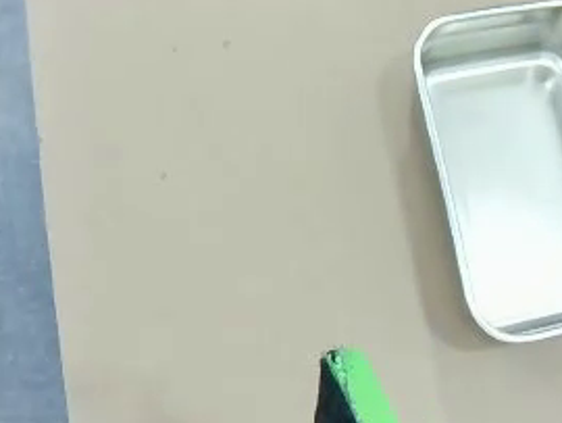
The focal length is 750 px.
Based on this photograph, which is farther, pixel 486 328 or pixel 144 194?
pixel 144 194

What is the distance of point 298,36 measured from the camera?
0.477 metres

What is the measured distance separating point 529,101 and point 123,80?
262 mm

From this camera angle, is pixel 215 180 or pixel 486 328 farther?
pixel 215 180

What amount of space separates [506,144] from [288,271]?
158 millimetres

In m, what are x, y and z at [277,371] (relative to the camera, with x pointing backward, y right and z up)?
(-0.431, 0.000, -0.092)

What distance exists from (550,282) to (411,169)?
0.362ft

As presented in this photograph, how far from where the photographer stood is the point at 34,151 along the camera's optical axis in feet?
4.666

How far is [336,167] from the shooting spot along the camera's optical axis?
458mm

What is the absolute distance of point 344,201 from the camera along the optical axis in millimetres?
454

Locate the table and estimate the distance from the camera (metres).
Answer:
(219, 76), 0.471 metres

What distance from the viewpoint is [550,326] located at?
0.417 meters

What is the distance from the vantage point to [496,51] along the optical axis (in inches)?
18.48

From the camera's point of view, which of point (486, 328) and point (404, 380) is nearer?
point (486, 328)

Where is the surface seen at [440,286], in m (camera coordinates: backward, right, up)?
(-0.442, 0.095, -0.044)

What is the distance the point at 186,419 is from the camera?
42.5 centimetres

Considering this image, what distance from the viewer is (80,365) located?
43.1cm

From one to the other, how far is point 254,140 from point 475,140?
0.138 meters
